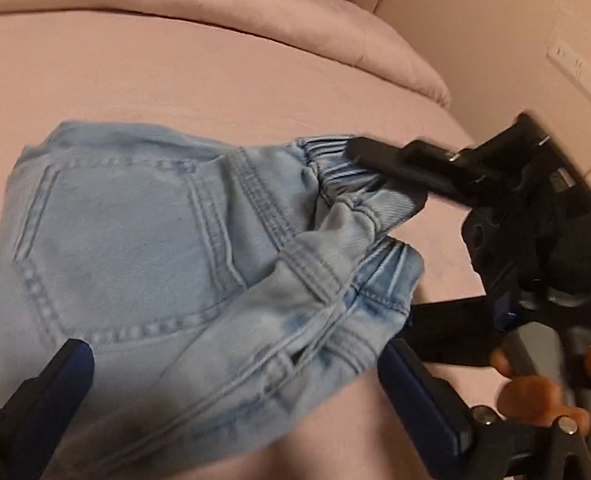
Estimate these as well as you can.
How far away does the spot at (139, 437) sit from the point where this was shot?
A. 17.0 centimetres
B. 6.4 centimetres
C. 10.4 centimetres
C. 10.4 centimetres
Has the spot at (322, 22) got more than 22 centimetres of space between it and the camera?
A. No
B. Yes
B. Yes
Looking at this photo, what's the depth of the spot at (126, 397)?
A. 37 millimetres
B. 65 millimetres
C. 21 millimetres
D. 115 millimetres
D. 115 millimetres
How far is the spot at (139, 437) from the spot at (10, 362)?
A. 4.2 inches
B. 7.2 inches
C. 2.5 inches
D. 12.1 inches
C. 2.5 inches
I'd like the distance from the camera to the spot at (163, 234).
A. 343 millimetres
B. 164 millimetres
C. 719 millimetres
B. 164 millimetres
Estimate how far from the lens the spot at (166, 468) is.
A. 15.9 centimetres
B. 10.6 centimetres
B. 10.6 centimetres
